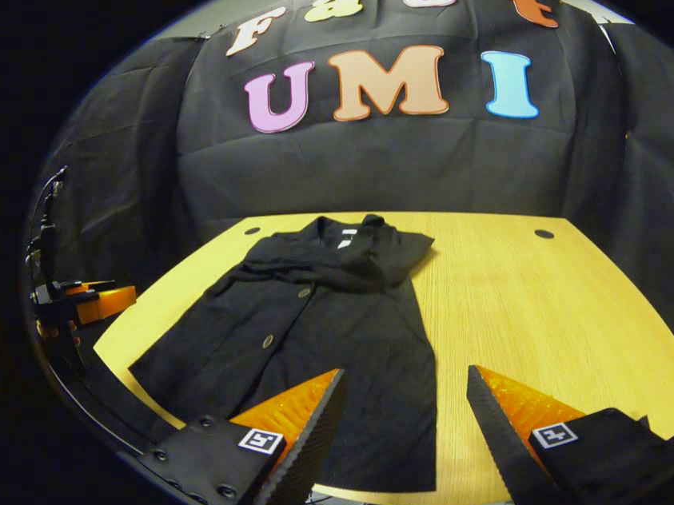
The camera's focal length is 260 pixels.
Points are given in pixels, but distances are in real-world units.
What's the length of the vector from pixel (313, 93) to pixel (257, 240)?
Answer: 58.8cm
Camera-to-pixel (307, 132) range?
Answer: 82.9cm
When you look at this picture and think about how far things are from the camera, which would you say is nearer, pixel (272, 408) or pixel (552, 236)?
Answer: pixel (272, 408)
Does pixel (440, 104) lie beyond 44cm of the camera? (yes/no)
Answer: yes
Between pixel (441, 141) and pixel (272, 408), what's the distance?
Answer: 84.0cm
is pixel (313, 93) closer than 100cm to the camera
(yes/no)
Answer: yes
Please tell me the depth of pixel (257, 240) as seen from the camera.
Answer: 76.7cm
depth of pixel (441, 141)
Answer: 70.4cm
